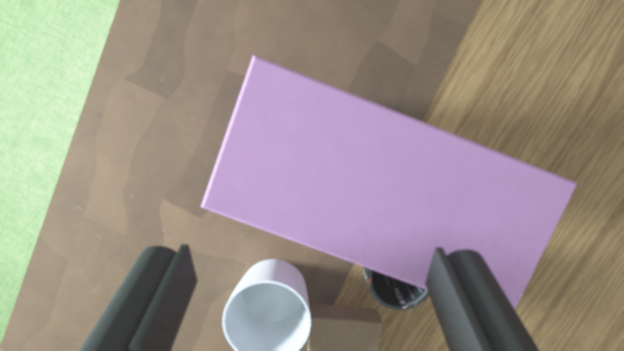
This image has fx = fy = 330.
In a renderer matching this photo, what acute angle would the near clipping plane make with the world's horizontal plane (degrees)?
approximately 8 deg
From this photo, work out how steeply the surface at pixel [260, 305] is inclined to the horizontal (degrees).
approximately 0 deg
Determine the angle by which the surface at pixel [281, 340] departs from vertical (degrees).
approximately 5 deg
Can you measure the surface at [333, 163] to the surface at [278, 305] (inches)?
approximately 9.9 inches
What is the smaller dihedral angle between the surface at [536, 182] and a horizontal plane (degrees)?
approximately 0 deg
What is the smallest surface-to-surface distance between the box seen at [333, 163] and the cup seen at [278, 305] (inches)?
approximately 3.3 inches
